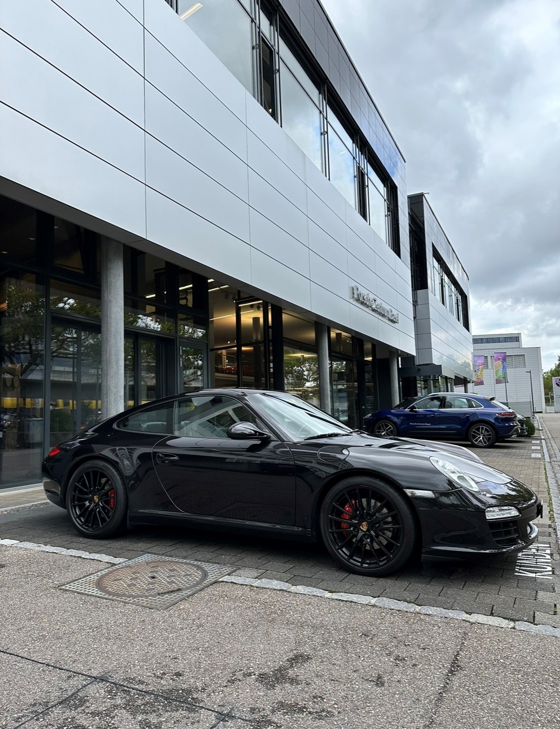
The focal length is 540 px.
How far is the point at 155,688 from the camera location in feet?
7.68

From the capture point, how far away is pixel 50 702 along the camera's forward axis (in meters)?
2.23

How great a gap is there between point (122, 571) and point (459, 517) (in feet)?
7.91

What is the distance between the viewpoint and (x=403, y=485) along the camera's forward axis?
144 inches

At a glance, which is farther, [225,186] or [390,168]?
[390,168]

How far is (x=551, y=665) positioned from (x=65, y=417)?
8.40 metres

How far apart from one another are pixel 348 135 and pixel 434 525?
20711mm

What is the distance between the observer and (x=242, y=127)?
1183 centimetres

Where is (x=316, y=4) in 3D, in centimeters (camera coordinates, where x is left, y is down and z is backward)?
(-118, -1162, -1738)

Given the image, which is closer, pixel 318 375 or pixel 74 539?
pixel 74 539

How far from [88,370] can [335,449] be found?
6.97 metres

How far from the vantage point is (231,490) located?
4.25 metres

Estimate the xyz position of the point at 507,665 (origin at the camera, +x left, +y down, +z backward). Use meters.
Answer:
(-1.05, 1.40, -2.50)

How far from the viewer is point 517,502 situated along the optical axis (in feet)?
12.2

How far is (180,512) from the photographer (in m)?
4.49

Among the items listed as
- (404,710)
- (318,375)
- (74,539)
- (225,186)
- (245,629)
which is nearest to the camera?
(404,710)

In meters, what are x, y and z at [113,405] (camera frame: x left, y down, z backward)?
(2.52, 0.61, -8.14)

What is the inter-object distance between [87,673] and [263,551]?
2053 millimetres

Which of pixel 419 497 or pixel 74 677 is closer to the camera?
pixel 74 677

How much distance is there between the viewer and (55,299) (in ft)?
30.1

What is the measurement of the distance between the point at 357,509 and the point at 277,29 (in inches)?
602

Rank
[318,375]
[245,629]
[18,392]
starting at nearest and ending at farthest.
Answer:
[245,629]
[18,392]
[318,375]

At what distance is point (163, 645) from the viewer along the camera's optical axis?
2746 mm
